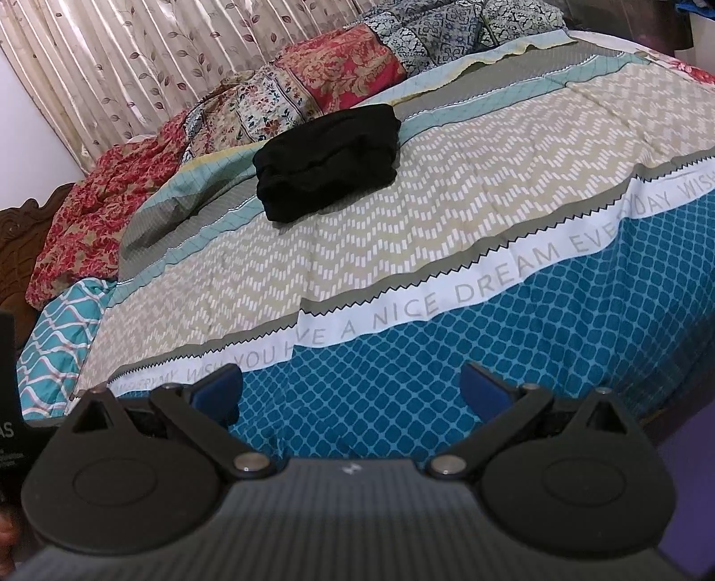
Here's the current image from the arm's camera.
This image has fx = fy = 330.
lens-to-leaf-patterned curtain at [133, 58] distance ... 0.970 m
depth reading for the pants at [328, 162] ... 0.441 m
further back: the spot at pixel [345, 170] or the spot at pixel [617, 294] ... the spot at pixel [345, 170]
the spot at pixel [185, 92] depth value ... 1.137 m
